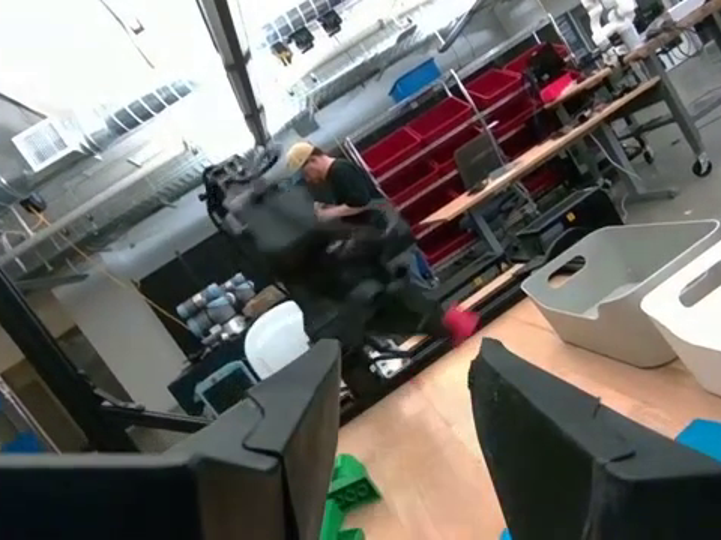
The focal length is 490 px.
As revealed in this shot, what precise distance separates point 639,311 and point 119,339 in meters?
4.86

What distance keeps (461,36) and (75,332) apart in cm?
468.2

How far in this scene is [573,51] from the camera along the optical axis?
402.7cm

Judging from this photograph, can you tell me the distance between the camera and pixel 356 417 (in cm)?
78.3

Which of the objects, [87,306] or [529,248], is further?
[87,306]

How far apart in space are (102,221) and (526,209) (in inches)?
142.09

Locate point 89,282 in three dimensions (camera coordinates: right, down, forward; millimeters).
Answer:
(-2558, 122, 4585)

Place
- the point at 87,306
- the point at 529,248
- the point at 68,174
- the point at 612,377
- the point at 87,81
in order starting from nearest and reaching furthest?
the point at 612,377
the point at 529,248
the point at 87,81
the point at 68,174
the point at 87,306

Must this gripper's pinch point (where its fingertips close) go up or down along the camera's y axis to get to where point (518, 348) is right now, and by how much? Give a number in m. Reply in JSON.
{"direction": "down", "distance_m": 0.088}

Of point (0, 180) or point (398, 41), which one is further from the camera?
point (398, 41)

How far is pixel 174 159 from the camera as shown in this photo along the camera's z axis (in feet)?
14.49

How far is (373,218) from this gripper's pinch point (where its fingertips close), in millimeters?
394

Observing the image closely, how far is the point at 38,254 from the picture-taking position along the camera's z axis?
420.0cm

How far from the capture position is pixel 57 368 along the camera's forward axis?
2.333 feet

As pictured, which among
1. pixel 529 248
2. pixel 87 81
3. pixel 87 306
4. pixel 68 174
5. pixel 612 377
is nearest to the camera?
pixel 612 377

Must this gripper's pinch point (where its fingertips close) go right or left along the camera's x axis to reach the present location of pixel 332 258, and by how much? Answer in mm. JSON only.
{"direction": "left", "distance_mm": 38}

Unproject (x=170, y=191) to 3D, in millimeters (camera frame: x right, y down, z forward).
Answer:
(-1791, -742, 4596)

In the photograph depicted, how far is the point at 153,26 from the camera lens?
3.38 m

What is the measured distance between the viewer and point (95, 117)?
3548 millimetres

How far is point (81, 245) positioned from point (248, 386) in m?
2.53

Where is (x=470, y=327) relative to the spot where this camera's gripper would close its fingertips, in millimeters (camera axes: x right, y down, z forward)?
(103, 40, 394)

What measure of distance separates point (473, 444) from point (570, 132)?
3.29 meters

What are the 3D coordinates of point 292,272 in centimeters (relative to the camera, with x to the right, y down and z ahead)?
(-6.5, 0.2, 46.7)

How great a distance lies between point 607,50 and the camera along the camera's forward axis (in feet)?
11.56

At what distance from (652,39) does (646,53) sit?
0.15 metres

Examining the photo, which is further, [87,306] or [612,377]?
[87,306]

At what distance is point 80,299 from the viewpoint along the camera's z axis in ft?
15.03
